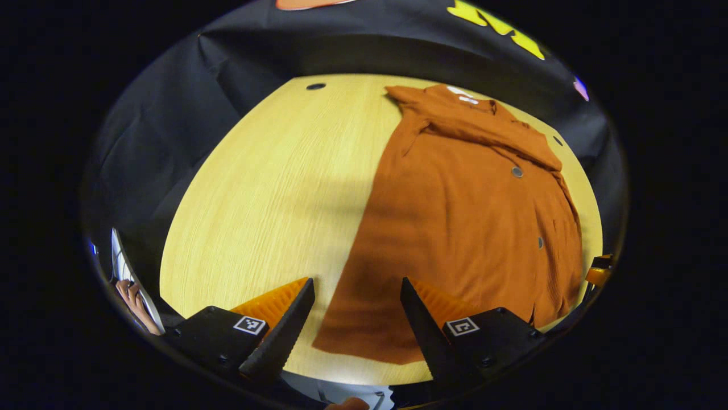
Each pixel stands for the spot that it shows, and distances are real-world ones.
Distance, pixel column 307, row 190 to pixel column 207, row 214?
Approx. 17.0 cm.

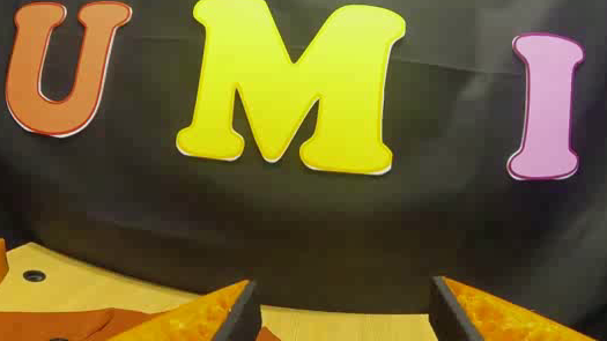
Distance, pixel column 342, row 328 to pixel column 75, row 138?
Approx. 65.2 cm.

